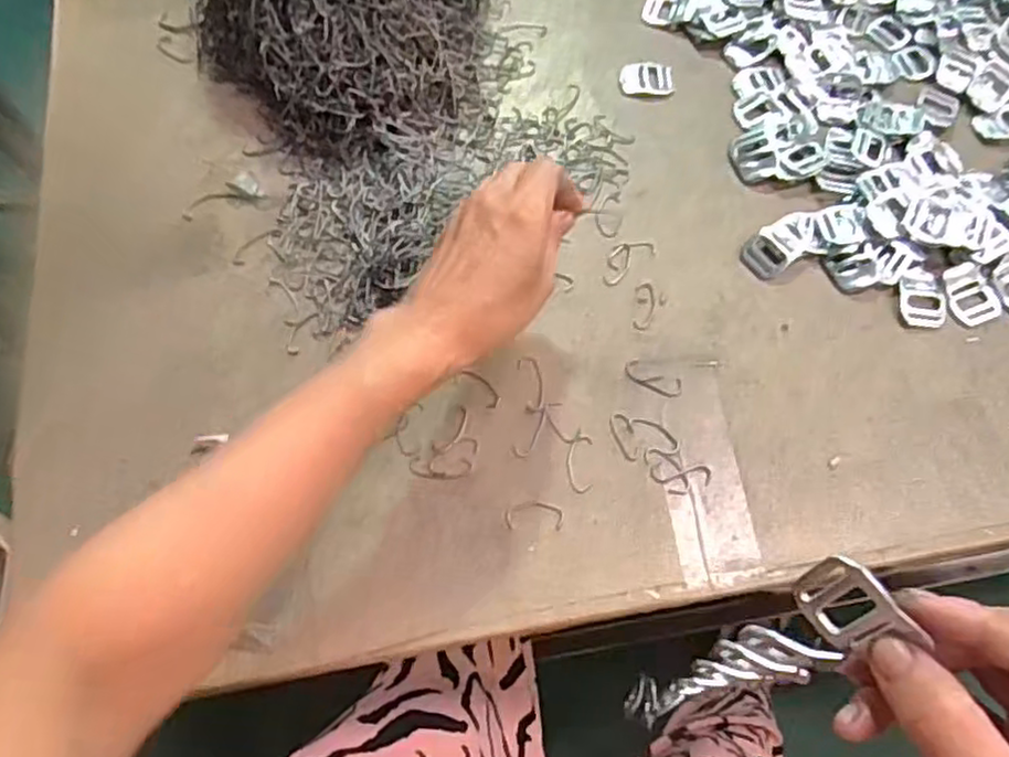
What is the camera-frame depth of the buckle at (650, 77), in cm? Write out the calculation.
Opposite edges: (618, 80), (672, 80)
Physical span across the line of sight ≈ 4.0 cm
Span in pixels = 672 - 618 = 54 px
Focal length ≈ 750 px
Distance from the camera = focal length · physical span / span in pixels = 750 · 4.0 / 54 = 55.6 cm
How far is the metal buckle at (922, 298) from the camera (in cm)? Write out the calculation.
Opposite edges: (920, 268), (920, 328)
Physical span across the line of sight ≈ 3.7 cm
Span in pixels = 328 - 268 = 60 px
Distance from the camera = focal length · physical span / span in pixels = 750 · 3.7 / 60 = 46.2 cm
